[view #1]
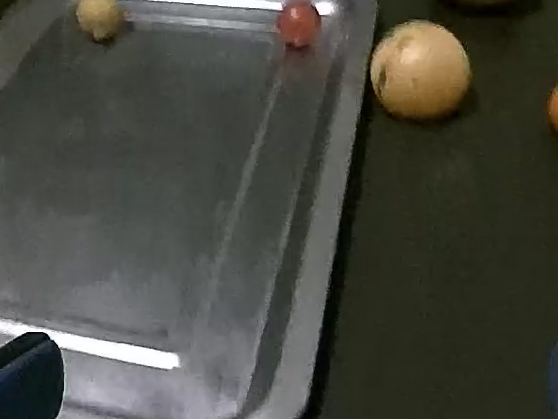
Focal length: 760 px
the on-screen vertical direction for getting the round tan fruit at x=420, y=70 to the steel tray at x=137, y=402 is down
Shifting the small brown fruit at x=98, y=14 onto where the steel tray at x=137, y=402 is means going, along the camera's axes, 5.8 cm to the right, 16.1 cm down and 15.6 cm back.
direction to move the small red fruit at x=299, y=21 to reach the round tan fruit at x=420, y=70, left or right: right
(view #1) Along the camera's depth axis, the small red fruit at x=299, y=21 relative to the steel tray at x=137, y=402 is farther.
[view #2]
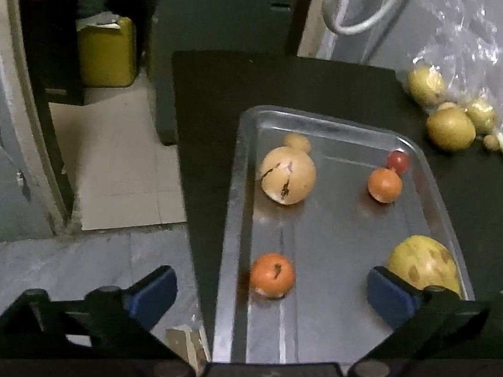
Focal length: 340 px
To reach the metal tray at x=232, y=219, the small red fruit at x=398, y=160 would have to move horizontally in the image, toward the left.
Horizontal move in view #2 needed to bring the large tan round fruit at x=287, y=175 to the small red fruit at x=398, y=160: right.
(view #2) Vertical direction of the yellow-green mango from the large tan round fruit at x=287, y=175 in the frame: down
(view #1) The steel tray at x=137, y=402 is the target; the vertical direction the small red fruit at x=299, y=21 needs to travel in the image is down.
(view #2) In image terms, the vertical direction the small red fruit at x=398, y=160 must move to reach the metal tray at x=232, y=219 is down.
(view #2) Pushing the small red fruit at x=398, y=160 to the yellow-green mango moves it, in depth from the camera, closer
